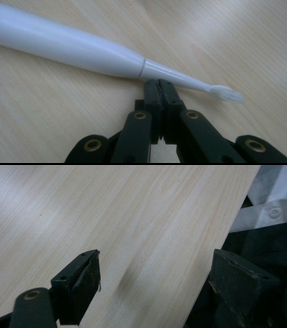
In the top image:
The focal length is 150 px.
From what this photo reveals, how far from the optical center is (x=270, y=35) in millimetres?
196

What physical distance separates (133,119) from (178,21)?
0.129 meters

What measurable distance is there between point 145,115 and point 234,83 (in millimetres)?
120

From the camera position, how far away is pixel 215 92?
123mm

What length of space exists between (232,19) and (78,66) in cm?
19.2

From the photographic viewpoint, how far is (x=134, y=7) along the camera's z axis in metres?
0.148

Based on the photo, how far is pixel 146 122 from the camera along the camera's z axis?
0.216ft

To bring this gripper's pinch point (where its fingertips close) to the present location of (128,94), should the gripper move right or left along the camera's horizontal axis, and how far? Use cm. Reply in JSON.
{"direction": "left", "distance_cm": 2.0}

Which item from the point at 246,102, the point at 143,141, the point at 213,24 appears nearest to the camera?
the point at 143,141

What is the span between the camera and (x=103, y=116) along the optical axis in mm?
104

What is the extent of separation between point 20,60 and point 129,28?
8.9cm

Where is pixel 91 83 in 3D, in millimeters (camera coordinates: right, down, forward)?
(-38, 1, 110)

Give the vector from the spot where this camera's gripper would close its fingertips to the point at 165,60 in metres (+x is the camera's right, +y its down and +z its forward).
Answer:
(0.012, -0.028, 0.023)

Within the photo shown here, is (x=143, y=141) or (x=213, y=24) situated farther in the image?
(x=213, y=24)

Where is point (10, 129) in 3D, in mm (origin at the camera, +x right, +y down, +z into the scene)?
(-80, 28, 88)

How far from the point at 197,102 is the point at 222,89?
2.3 centimetres

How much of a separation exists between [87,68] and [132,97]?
4.0 cm

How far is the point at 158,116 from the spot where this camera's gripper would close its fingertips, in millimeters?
38

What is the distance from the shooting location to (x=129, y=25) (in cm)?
13.8

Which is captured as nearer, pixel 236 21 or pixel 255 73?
pixel 255 73

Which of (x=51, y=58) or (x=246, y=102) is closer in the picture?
(x=51, y=58)

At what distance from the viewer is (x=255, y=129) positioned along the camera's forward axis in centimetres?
13.5

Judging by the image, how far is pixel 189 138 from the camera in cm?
6.0

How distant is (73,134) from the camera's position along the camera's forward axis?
3.77 inches

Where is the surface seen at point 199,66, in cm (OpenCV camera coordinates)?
(5.5, -1.5, 14.3)

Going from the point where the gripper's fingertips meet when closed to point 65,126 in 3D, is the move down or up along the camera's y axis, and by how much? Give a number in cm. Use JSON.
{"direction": "down", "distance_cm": 2.1}

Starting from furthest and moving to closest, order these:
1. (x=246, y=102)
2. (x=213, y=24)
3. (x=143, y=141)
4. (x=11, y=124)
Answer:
(x=213, y=24) > (x=246, y=102) > (x=11, y=124) > (x=143, y=141)
